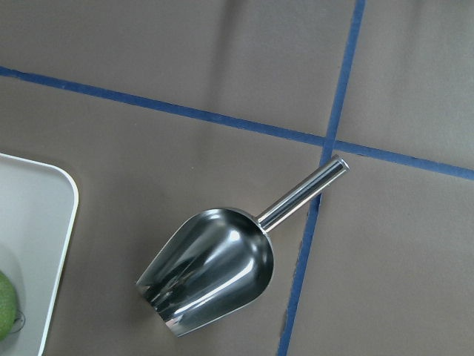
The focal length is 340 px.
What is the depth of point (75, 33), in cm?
36.8
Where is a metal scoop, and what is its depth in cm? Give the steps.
Location: (215, 266)
Endpoints: (157, 312), (342, 160)
Apparent span = sqrt((342 - 157)^2 + (312 - 160)^2) = 239 px
Physical span: about 23.6 cm
Depth = focal length * physical span / apparent span = 340 * 23.6 / 239 = 33.6 cm
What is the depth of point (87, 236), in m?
0.364
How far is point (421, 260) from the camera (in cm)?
35.5
